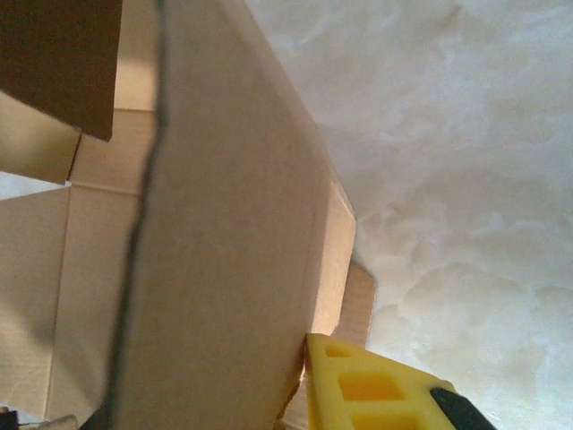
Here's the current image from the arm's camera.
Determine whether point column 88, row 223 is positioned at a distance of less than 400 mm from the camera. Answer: Yes
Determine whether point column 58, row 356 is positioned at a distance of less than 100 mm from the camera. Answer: No
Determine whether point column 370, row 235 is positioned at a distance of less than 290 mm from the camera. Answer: Yes
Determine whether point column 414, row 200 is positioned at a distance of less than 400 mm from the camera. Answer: Yes
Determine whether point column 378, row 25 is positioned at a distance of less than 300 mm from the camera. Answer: Yes
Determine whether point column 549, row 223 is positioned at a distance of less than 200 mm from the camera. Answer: Yes
